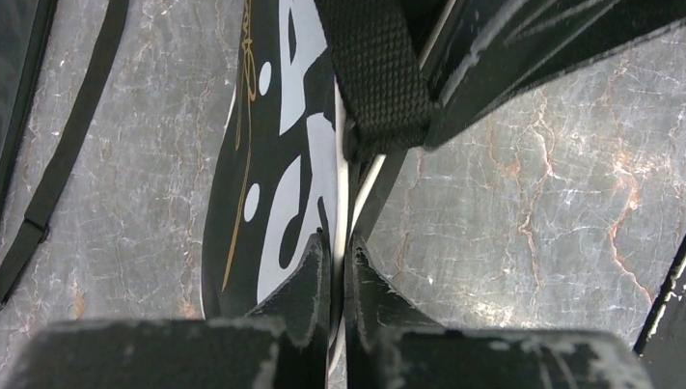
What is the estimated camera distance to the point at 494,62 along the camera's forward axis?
96 millimetres

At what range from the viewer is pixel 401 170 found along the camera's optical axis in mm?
327

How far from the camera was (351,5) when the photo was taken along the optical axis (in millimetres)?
98

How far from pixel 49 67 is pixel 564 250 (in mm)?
446

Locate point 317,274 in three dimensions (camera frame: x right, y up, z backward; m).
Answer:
(-0.006, -0.020, -0.103)

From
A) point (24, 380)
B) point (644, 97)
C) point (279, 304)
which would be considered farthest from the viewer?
point (644, 97)

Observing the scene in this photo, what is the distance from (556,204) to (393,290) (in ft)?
0.88

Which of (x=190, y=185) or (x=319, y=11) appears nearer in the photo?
(x=319, y=11)

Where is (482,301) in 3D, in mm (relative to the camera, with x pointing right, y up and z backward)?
(109, -83, -324)

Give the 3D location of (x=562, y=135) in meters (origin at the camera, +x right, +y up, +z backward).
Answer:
(0.167, 0.045, -0.313)

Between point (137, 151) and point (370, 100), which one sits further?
point (137, 151)

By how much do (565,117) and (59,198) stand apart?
41.7 cm

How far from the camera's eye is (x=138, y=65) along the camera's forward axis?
1.125 feet

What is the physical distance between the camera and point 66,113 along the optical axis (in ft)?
1.15

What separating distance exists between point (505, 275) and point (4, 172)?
16.51 inches

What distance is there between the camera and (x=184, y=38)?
33.8 centimetres

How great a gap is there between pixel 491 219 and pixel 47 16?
398 mm

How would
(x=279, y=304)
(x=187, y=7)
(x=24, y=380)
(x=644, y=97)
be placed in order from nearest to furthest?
1. (x=24, y=380)
2. (x=279, y=304)
3. (x=644, y=97)
4. (x=187, y=7)

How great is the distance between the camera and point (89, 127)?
1.146 feet

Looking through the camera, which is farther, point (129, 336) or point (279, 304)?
point (279, 304)

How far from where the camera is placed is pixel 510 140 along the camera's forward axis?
1.040 feet

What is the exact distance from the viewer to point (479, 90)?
10.2 cm

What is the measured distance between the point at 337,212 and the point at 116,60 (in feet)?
1.03
